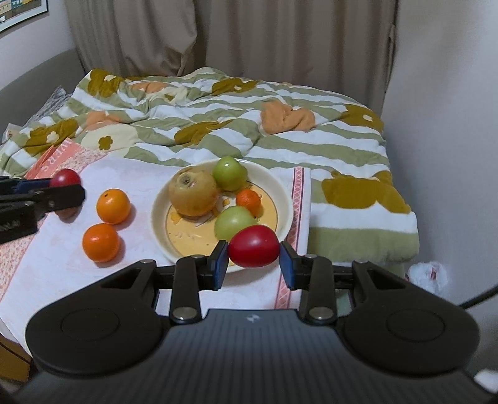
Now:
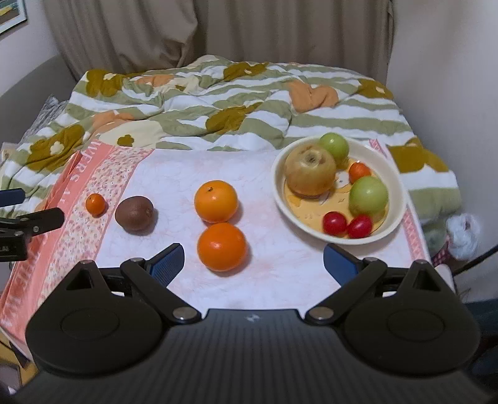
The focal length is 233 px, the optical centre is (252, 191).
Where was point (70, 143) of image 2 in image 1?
[64, 135]
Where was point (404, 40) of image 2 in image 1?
[402, 67]
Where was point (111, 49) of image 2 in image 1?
[119, 51]
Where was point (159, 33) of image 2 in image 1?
[162, 41]
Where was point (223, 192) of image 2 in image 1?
[114, 199]
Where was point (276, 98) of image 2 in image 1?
[246, 117]
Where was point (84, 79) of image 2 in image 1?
[88, 77]
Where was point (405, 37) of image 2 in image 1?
[403, 64]
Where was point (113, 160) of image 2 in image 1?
[74, 159]
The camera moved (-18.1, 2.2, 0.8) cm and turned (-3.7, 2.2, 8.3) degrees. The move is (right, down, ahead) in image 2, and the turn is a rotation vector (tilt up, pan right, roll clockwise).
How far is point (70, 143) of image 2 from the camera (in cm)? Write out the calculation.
Same point in image 1: (64, 135)
Lens distortion: too large to triangulate
Depth ≈ 78.8 cm
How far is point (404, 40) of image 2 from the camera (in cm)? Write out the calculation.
Same point in image 1: (402, 67)
Lens distortion: too large to triangulate
Depth ≈ 79.7 cm
